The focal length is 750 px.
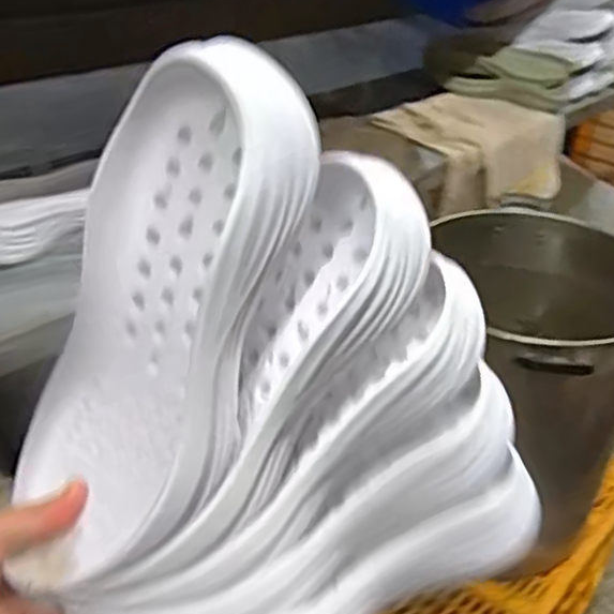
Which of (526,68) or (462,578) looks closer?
(462,578)

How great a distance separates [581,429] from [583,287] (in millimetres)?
260

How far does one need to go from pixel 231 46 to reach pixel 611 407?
97.8cm

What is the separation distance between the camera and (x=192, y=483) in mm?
348

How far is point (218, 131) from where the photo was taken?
0.343 meters

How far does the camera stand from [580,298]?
1.252 metres

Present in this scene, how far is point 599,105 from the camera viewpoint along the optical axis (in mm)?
1699

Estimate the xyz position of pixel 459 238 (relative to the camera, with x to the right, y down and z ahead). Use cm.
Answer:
(26.4, -11.6, 130.4)

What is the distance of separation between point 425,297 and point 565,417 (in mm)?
752

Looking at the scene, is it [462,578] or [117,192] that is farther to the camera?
[462,578]

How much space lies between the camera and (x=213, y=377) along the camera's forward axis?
1.099 feet

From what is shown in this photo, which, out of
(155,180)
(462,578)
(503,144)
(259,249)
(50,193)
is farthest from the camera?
(503,144)

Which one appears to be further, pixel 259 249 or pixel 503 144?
pixel 503 144

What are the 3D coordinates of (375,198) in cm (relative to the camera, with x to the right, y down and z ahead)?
(3.3, -5.0, 35.8)

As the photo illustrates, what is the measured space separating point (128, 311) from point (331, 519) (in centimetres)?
14.8

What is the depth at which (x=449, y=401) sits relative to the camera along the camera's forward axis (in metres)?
0.436

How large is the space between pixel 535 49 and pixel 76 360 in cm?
140.2

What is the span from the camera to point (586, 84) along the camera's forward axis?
5.138ft

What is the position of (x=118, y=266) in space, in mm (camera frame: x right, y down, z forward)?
(-90, -18, 370)

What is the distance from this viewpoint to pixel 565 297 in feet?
4.153

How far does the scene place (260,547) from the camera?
14.46 inches

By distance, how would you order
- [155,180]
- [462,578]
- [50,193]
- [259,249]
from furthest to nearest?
[50,193], [462,578], [155,180], [259,249]

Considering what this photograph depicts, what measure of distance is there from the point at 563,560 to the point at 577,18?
1.042 metres
